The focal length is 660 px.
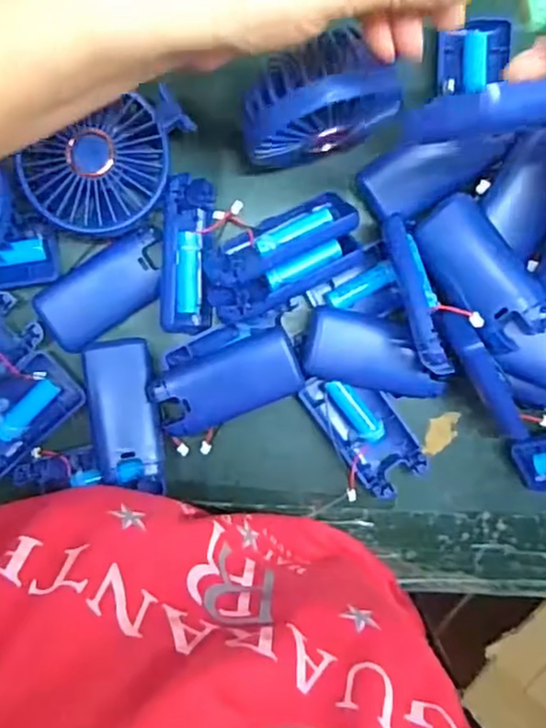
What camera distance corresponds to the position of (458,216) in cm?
39.9

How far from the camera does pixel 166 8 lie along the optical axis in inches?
9.41

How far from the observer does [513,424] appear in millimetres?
411

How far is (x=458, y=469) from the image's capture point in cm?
45.1

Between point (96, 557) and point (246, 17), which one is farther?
point (96, 557)

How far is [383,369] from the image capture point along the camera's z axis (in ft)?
1.364

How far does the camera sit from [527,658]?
94.4 centimetres

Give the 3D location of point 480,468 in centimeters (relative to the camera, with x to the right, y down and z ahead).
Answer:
(13.8, 7.0, 45.2)

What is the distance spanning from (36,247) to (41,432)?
0.118 meters

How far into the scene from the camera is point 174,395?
1.324ft

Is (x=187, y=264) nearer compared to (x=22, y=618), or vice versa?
(x=22, y=618)

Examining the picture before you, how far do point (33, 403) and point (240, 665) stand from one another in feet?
0.762

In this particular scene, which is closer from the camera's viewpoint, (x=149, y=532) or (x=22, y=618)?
(x=22, y=618)

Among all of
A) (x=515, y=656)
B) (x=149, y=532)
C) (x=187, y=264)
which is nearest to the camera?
(x=149, y=532)

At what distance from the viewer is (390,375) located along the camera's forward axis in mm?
417

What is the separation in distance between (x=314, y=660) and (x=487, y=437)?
0.727ft

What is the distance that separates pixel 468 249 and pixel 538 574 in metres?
0.229

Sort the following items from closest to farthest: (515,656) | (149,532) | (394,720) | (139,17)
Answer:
(139,17) → (394,720) → (149,532) → (515,656)

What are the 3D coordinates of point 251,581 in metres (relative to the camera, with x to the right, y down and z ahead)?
(-0.011, 0.112, 0.336)

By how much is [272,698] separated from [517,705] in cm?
82.3

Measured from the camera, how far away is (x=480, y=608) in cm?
80.5

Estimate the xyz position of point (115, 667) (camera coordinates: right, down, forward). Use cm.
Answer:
(-5.9, 11.5, 24.2)

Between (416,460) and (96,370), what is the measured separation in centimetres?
21.6
